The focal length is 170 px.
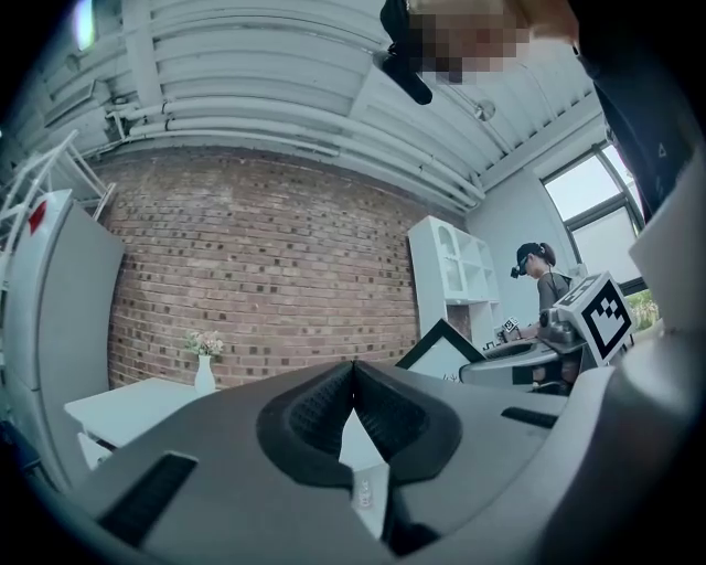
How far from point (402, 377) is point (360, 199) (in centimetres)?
161.8

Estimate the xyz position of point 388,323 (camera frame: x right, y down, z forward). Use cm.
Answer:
(26.5, 33.6, 122.2)

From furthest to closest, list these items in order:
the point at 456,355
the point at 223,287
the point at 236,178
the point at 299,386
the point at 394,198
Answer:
the point at 394,198
the point at 236,178
the point at 223,287
the point at 456,355
the point at 299,386

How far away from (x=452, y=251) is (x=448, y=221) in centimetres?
102.1

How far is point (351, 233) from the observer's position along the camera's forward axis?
131.9 cm

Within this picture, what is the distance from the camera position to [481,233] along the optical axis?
6.320ft

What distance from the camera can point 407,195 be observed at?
5.916 ft

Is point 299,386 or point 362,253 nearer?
point 299,386

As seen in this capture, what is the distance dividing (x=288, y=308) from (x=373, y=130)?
159.2 cm

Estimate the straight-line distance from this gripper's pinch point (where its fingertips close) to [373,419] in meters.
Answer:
0.042

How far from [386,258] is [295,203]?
86.7cm

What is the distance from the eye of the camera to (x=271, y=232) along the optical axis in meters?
1.063

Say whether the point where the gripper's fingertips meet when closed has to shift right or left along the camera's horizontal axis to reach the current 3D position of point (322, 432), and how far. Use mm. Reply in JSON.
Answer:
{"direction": "left", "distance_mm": 24}

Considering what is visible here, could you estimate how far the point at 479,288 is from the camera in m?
1.381

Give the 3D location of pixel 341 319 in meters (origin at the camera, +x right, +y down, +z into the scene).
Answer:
(-0.082, 0.267, 1.091)

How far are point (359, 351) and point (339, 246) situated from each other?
76.9 centimetres

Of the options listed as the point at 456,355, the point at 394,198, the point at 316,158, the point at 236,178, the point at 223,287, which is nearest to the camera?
the point at 456,355

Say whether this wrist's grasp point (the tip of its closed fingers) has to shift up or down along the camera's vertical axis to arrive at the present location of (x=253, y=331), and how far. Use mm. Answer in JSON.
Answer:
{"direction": "down", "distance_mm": 249}

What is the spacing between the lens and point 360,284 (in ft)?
4.008

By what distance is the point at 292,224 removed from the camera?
1139mm

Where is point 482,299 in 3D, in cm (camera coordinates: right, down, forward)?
(119.5, 18.7, 131.9)

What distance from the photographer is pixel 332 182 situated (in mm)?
1410

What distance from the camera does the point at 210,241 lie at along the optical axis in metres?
0.876

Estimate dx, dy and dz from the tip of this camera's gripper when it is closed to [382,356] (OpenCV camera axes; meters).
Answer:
(0.197, 0.505, 1.017)

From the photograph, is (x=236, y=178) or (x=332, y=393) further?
(x=236, y=178)

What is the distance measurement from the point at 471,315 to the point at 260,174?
2385 millimetres
